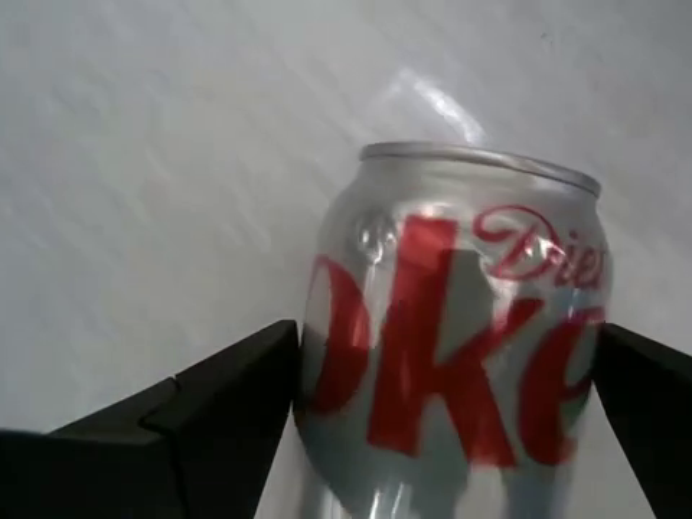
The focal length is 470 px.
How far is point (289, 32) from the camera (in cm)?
14.4
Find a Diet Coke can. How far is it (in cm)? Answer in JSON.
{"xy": [463, 276], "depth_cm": 8.5}
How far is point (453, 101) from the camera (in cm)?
14.3
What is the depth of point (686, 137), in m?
0.140
